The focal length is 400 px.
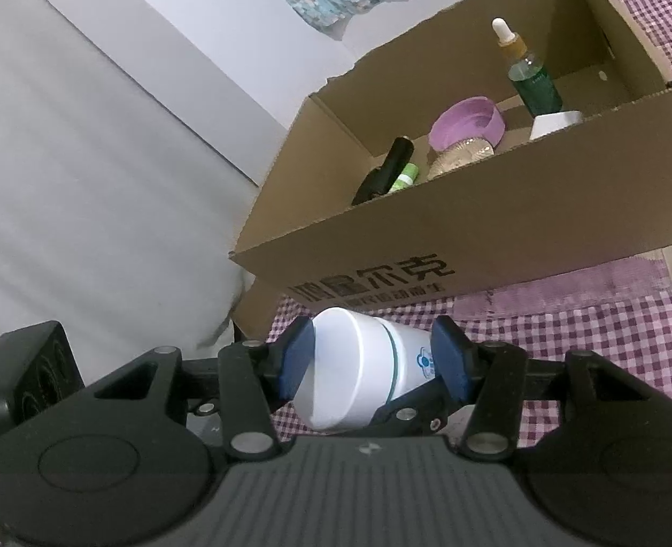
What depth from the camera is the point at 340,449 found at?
0.058 m

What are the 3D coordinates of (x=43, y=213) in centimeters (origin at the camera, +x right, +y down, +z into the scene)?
(-81.0, -13.6, 86.7)

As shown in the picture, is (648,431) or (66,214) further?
(66,214)

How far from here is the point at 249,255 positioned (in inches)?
11.91

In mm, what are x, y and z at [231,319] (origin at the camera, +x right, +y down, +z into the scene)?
(-349, 155, 1294)

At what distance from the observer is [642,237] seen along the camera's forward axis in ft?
0.573

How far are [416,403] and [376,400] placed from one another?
1.4 cm

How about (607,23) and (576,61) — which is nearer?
(607,23)

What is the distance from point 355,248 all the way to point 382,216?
0.041 metres

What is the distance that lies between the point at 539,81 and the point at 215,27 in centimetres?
102.6

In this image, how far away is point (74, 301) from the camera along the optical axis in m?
0.918

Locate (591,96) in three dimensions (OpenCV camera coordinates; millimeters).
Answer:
(219, -149, 267)

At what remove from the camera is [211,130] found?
1.156 meters

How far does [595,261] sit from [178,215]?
3.872ft

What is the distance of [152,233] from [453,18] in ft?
3.473

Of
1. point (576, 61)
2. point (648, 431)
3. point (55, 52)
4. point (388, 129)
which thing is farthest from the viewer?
point (55, 52)

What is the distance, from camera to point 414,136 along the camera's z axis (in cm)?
41.9

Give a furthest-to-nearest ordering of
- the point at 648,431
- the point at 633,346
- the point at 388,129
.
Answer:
the point at 388,129 → the point at 633,346 → the point at 648,431

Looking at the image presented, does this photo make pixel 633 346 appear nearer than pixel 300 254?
Yes

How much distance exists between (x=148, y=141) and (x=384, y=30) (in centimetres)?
93.7

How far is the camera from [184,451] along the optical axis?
0.055 m

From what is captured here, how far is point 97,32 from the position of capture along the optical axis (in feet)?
2.923

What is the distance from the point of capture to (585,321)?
20.3 cm
